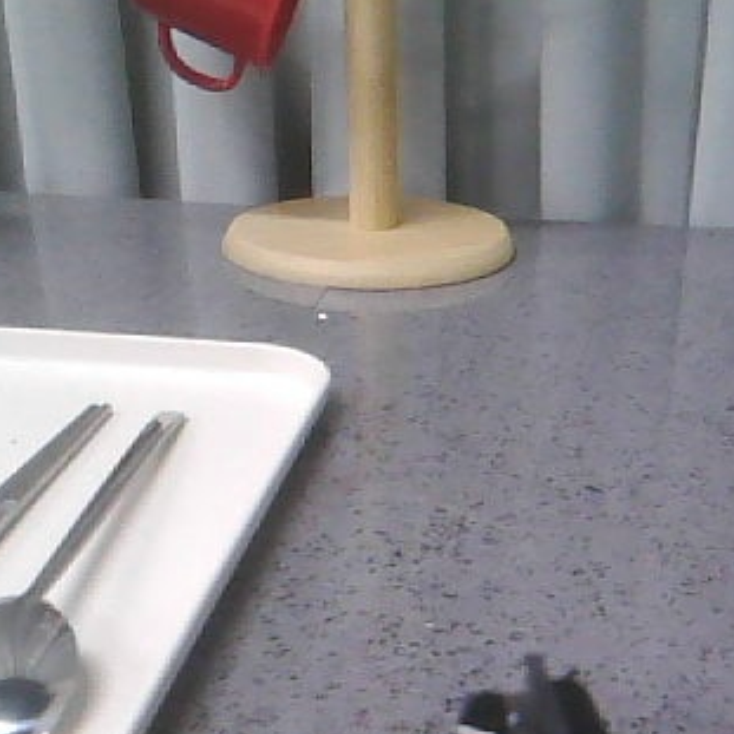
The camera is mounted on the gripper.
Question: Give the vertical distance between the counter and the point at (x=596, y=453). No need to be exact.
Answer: 0 millimetres

